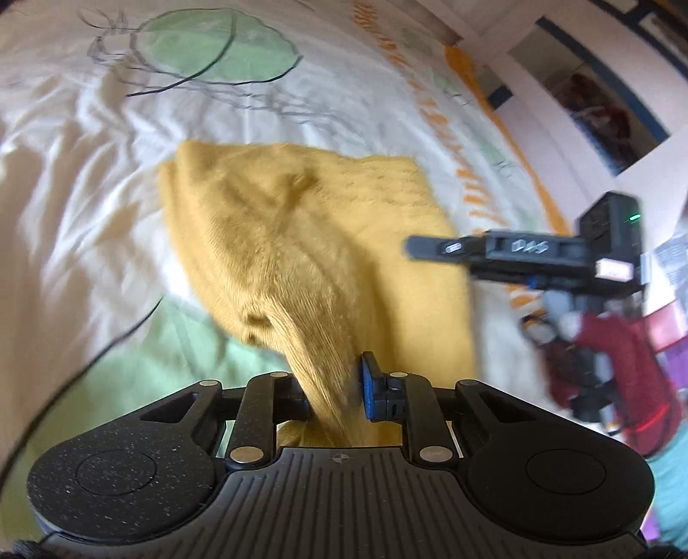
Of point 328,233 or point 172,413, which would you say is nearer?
point 172,413

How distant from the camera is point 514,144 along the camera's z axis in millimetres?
770

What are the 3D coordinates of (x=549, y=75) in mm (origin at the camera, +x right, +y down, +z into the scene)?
(1096, -1117, 1122)

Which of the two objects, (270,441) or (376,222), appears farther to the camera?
(376,222)

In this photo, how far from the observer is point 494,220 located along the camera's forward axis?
1.402 feet

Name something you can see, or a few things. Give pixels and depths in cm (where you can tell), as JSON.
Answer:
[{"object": "yellow knitted garment", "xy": [310, 257], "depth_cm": 15.6}, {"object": "red sleeve", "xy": [640, 376]}]

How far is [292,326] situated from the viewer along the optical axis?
0.119 metres

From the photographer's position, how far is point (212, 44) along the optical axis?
10.49 inches

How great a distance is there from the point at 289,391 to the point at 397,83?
0.567 meters

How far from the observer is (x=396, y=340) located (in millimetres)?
169

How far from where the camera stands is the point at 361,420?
12.4 centimetres

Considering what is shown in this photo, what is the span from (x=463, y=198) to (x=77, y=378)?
17.58 inches

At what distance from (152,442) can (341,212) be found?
0.170 metres

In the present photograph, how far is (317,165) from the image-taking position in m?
0.215

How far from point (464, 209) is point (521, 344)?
0.190m

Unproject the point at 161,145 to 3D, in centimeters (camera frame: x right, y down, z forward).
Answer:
(-12.4, -9.8, 17.9)

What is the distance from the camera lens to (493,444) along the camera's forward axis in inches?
2.37

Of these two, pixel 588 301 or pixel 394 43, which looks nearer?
pixel 588 301
